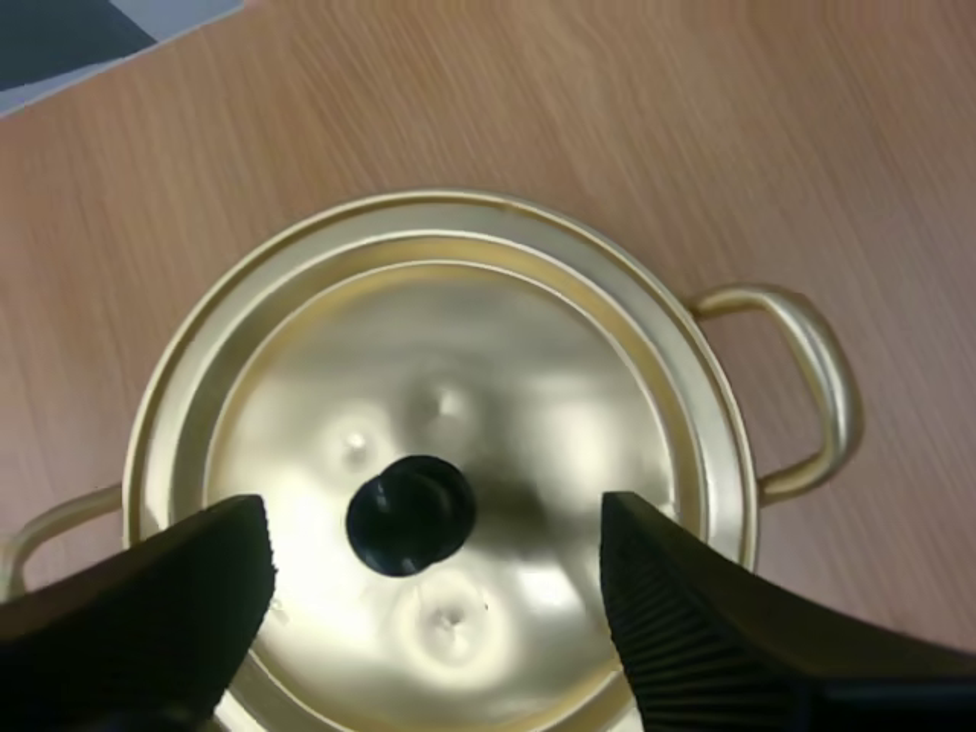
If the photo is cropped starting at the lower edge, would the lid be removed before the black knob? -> no
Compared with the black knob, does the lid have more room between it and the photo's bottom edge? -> yes
